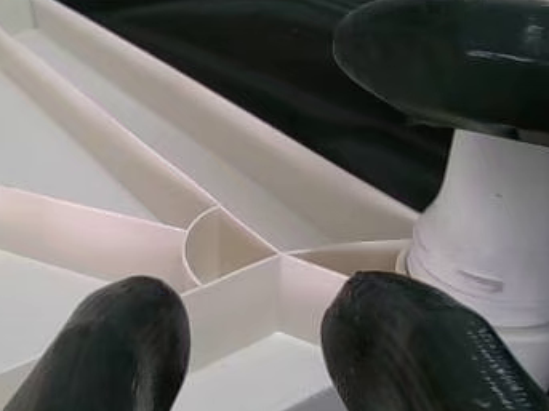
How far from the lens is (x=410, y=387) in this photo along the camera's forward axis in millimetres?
71

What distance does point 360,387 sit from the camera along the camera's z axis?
0.082 metres

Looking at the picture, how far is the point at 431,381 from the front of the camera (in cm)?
6.9

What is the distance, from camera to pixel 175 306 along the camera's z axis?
9.3 centimetres

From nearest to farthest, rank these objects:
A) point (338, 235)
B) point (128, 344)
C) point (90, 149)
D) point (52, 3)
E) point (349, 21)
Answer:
point (128, 344)
point (349, 21)
point (338, 235)
point (90, 149)
point (52, 3)

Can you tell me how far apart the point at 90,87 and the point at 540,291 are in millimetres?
244

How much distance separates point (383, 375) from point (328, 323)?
22mm

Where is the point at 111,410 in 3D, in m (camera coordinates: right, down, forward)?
(-0.016, 0.021, 0.062)

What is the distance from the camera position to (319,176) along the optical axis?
0.672ft

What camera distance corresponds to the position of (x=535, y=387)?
0.068 metres

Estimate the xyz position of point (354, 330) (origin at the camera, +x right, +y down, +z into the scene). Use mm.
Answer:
(11, 17, 86)

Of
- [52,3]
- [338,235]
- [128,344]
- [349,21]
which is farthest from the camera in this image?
[52,3]

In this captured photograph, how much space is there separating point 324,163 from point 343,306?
4.43 inches

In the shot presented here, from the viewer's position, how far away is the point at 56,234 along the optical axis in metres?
0.180

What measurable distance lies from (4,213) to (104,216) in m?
0.038

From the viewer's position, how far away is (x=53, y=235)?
18.1 centimetres

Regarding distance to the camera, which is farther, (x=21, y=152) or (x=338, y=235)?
(x=21, y=152)

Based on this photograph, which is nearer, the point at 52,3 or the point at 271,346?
the point at 271,346

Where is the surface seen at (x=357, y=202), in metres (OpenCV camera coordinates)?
(0.024, 0.000, 0.193)

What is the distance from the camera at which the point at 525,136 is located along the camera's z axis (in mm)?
109

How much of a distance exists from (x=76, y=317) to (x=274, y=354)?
0.083 meters

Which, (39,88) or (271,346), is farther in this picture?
(39,88)
